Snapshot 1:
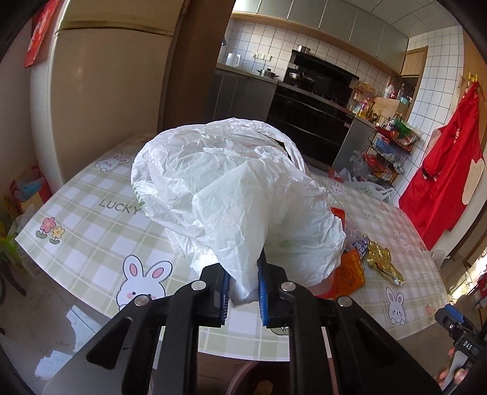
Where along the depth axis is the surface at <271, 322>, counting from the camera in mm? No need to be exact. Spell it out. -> sixty-five millimetres
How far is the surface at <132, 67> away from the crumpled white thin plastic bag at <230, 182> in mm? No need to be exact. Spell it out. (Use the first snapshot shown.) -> six hundred twenty-two millimetres
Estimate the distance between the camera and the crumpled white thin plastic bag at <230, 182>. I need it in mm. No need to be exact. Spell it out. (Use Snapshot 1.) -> one hundred two millimetres
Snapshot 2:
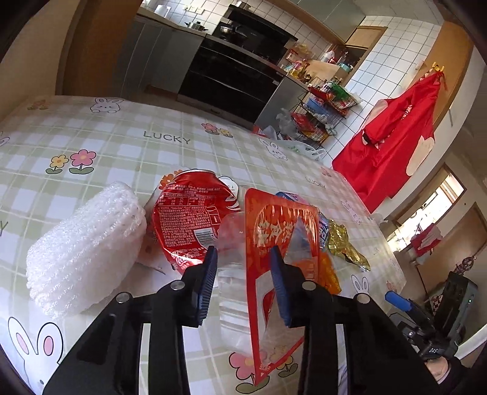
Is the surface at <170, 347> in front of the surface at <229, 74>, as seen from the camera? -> yes
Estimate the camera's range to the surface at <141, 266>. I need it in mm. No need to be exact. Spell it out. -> one hundred fifty-one millimetres
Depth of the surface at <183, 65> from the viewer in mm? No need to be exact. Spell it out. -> one thousand four hundred fifteen millimetres
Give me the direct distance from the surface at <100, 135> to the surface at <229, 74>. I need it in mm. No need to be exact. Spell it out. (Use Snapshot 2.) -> one thousand seven hundred seventy-seven millimetres
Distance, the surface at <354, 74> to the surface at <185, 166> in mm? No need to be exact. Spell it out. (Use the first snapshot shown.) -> two thousand seven hundred seventy-four millimetres
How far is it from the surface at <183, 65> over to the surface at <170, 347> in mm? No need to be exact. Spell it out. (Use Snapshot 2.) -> two thousand thirty-three millimetres
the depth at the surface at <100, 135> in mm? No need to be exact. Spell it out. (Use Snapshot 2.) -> two hundred twenty-seven millimetres
